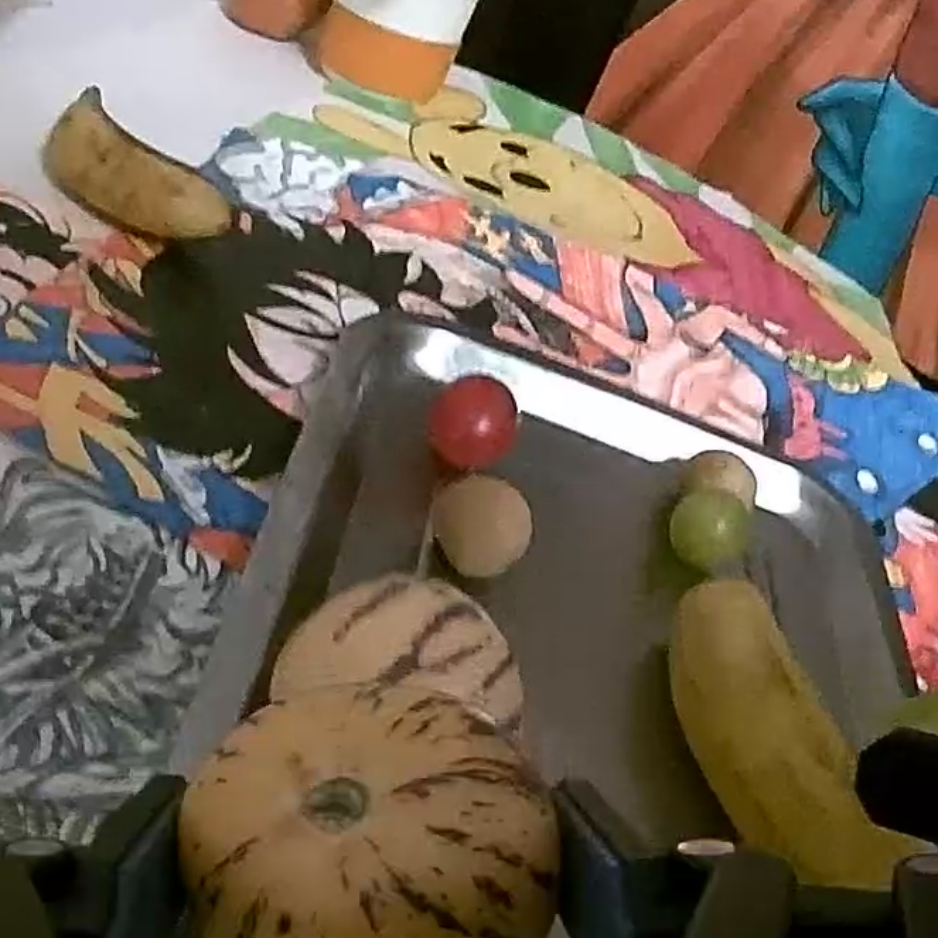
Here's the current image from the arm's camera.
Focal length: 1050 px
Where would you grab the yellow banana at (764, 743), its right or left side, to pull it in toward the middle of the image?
left
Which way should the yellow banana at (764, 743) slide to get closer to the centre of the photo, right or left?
left
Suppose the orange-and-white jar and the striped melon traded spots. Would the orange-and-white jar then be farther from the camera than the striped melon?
no
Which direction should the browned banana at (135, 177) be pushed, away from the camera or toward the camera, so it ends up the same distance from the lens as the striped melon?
toward the camera
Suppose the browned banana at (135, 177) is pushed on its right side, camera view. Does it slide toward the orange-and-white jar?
no
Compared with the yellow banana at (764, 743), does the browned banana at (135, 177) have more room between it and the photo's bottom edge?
yes
